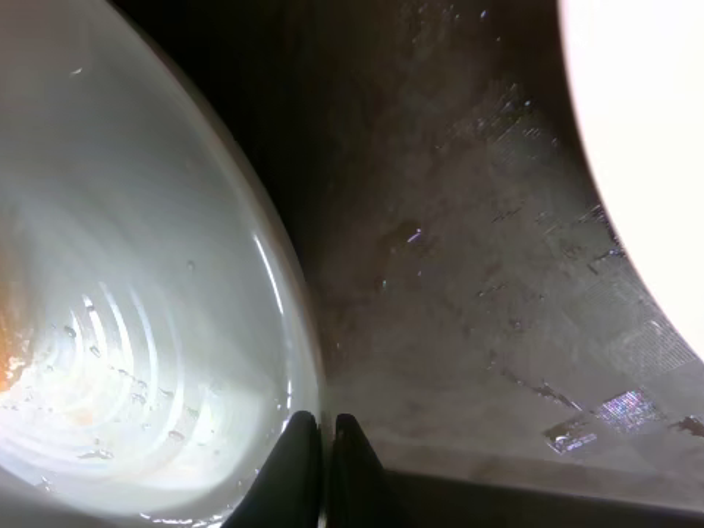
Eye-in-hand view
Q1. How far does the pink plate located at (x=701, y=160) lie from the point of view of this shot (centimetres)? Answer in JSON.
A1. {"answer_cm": 6.7}

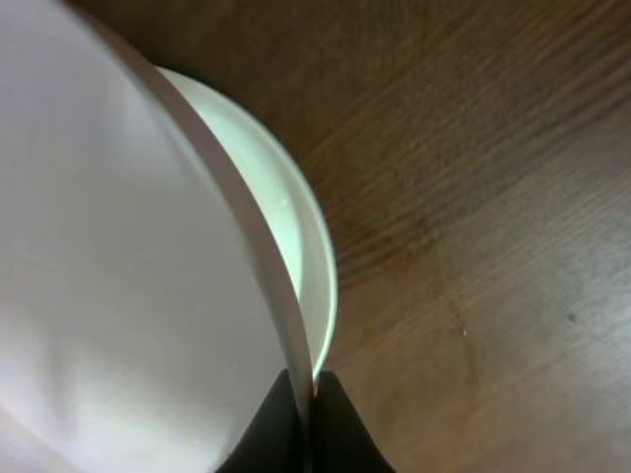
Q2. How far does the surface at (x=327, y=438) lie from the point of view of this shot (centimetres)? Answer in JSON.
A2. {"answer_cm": 6.4}

